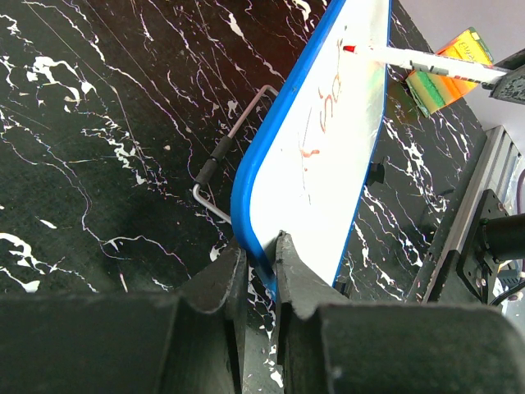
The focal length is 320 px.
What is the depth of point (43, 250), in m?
0.20
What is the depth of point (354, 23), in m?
0.19
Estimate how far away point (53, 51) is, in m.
0.24
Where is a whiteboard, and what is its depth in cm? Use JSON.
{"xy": [301, 176], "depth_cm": 15.3}
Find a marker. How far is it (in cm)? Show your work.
Pixel: (471, 71)
Endpoints: (344, 46), (501, 77)
Size in the image = sqrt((501 - 344)^2 + (77 - 46)^2) = 160 px
Real size ≈ 9.3 cm
Depth = focal length * real size / size in the image = 320 * 9.3 / 160 = 18.6 cm
